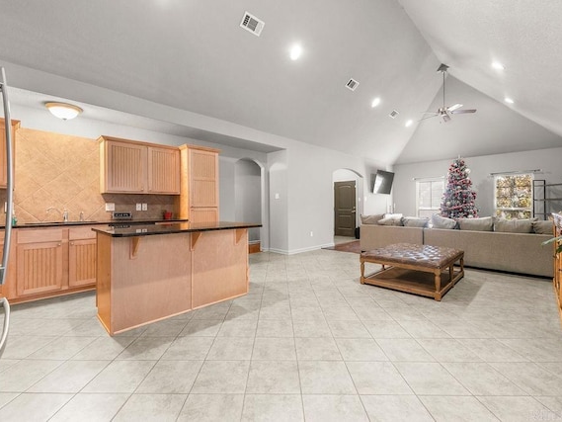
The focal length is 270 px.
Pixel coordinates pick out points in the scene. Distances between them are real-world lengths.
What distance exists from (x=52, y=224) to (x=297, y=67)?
13.8 feet

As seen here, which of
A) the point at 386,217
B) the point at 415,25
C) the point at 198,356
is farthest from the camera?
the point at 386,217

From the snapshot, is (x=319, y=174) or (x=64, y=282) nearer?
(x=64, y=282)

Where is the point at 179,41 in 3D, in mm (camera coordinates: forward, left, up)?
(3340, 1281, 2131)

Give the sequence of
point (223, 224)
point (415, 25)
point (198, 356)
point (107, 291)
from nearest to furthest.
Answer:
point (198, 356) → point (107, 291) → point (223, 224) → point (415, 25)

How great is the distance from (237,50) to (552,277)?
571cm

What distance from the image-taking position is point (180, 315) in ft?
9.24

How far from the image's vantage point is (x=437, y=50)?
567 centimetres

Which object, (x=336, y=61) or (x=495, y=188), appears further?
(x=495, y=188)

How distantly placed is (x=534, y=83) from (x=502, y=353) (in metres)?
4.16

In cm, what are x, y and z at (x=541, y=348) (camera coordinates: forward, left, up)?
(221, -207, -109)

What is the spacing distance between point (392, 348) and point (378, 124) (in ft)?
21.5

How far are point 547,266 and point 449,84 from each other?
5727mm

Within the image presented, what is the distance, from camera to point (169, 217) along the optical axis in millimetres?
4860

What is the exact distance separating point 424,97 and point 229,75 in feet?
20.1

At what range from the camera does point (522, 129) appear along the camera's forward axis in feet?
25.9

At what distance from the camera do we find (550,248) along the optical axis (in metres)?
4.05

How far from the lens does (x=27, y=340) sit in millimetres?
2305

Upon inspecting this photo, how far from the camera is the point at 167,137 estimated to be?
4971 millimetres

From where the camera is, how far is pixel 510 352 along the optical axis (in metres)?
2.15

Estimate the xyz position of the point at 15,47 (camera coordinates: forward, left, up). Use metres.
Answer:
(2.79, 2.84, 1.74)

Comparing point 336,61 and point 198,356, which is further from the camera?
point 336,61

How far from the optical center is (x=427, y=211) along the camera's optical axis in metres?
10.2
